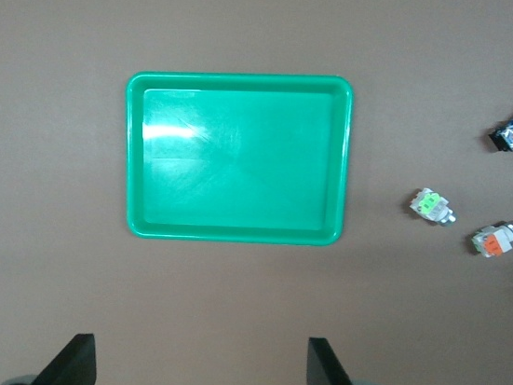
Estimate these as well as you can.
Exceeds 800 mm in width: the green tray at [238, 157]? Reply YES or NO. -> NO
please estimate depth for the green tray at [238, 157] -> about 22.6 in
